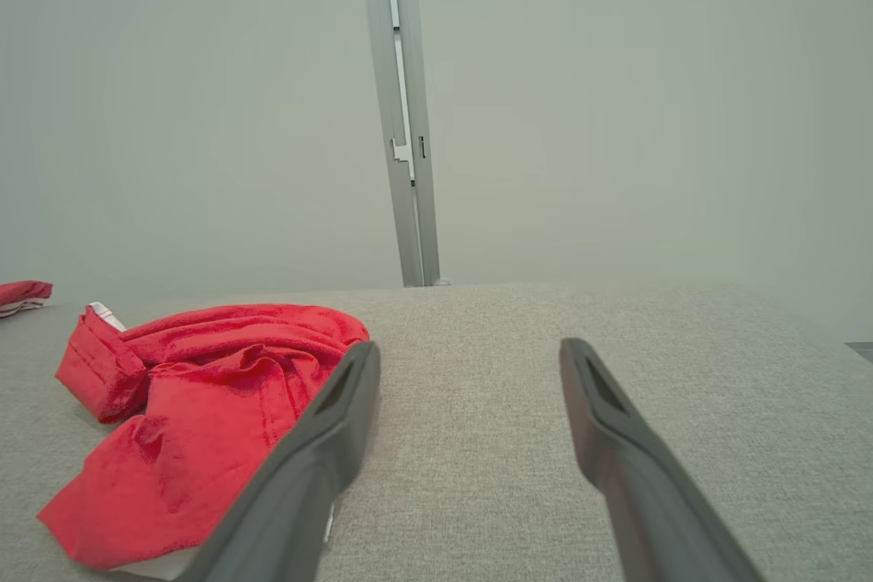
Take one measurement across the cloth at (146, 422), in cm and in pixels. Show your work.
Physical span ≈ 19.4 cm
Edges: (55, 536), (241, 305)
Apparent span = √((241 − 55)² + (536 − 305)²) = 297 px
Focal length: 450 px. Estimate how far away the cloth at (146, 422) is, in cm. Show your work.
Depth = focal length × physical span ÷ apparent span = 450 × 19.4 ÷ 297 = 29.4 cm
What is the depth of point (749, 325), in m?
0.418
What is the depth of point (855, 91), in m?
0.694
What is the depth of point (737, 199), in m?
0.781
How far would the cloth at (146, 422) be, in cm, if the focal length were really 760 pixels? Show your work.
Depth = focal length × physical span ÷ apparent span = 760 × 19.4 ÷ 297 = 49.6 cm
